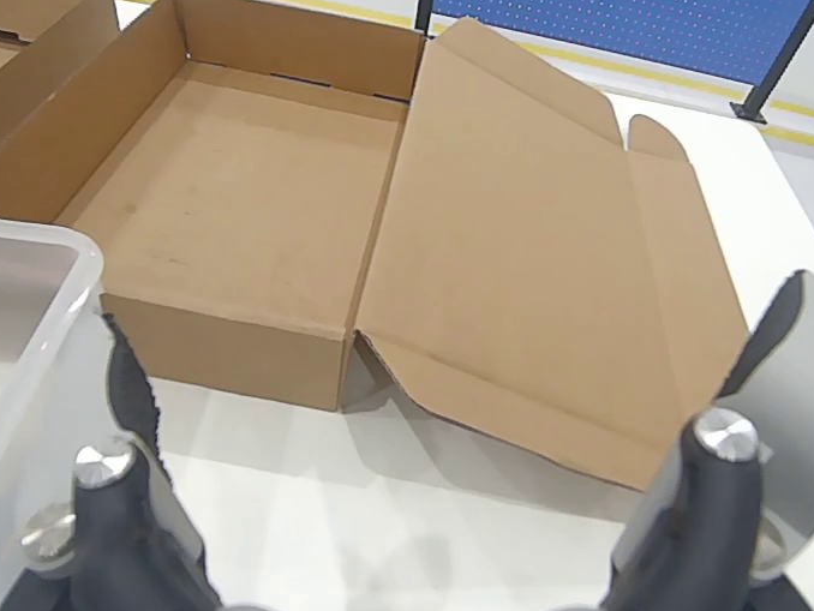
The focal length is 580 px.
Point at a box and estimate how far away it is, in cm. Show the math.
Pixel: (287, 185)
Edge pixels: (16, 129), (735, 295)
Size in the image = sqrt((735 - 16)^2 + (295 - 129)^2) = 738 px
True size ≈ 48.3 cm
Depth = focal length * true size / size in the image = 580 * 48.3 / 738 = 38.0 cm
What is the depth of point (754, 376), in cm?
8.9
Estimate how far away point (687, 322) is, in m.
0.385
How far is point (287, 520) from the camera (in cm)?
26.7
